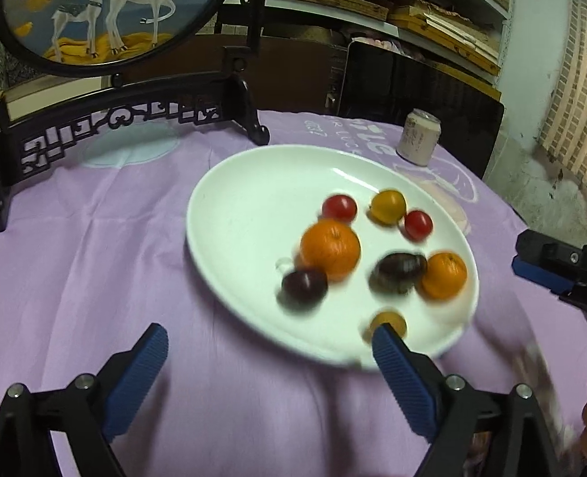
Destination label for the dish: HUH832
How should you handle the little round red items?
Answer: Grip them gently so they aren't crushed.
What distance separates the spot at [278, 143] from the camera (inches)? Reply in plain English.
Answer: Estimated at 15.5 in.
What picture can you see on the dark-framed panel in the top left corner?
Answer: It shows the legs of pale, horse-like animals against a blue and golden background.
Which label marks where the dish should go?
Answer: The dish should go to the place labelled HUH832.
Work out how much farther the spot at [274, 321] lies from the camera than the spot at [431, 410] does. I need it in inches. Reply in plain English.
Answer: Close to 4.0 in.
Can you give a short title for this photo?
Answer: Small round fruits on a purple cloth
